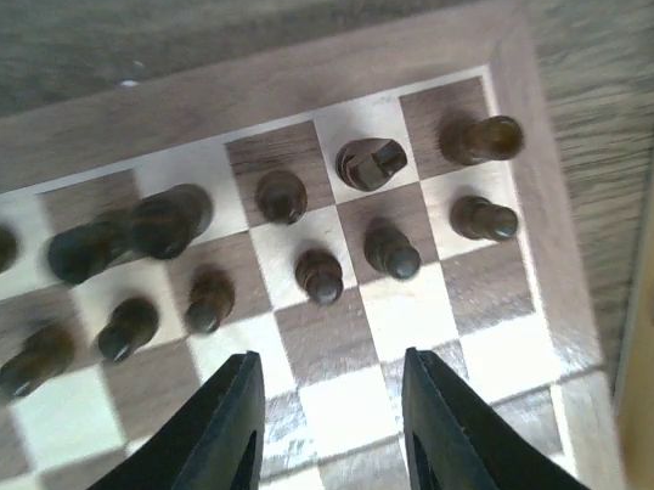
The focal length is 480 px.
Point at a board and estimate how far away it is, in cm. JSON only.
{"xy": [503, 310], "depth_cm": 17.5}
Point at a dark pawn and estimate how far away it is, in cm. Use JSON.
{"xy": [134, 322], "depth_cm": 14.4}
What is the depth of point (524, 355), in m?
0.18
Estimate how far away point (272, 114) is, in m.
0.16
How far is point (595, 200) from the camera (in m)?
0.20
